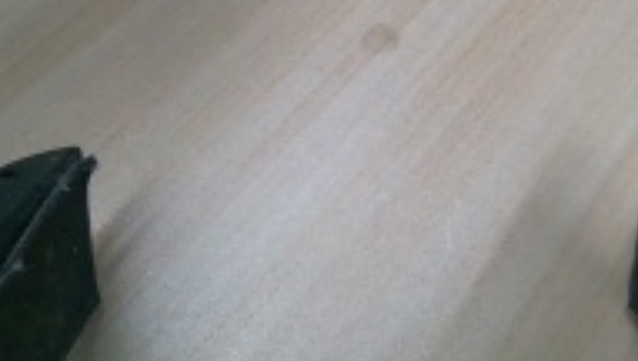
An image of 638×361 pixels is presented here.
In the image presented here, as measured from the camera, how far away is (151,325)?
0.103 meters

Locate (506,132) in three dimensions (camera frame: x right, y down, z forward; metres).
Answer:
(0.030, -0.008, 0.118)

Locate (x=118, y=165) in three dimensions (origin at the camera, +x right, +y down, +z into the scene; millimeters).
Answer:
(-32, -2, 114)

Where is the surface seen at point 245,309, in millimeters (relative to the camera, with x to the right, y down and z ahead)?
(-11, 18, 105)

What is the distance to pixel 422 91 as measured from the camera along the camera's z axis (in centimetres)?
12.1

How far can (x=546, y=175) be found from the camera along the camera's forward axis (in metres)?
0.115

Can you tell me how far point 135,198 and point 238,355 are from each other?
0.096 feet

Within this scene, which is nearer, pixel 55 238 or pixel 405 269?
pixel 55 238

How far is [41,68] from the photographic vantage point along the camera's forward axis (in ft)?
0.397

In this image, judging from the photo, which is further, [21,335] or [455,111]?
[455,111]

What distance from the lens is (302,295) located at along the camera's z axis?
0.106m

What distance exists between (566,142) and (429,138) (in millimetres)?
22

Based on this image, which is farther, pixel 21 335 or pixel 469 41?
pixel 469 41

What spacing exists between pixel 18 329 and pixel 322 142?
59mm

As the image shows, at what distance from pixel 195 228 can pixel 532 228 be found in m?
0.051

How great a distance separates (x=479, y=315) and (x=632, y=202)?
31mm

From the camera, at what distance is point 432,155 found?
116mm

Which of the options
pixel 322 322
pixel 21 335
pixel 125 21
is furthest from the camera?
pixel 125 21

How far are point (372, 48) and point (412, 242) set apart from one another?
0.117ft

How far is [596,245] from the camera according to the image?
111 mm

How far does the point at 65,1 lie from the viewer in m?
0.127

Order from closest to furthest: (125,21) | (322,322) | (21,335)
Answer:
(21,335) < (322,322) < (125,21)

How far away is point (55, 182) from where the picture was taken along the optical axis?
82 millimetres
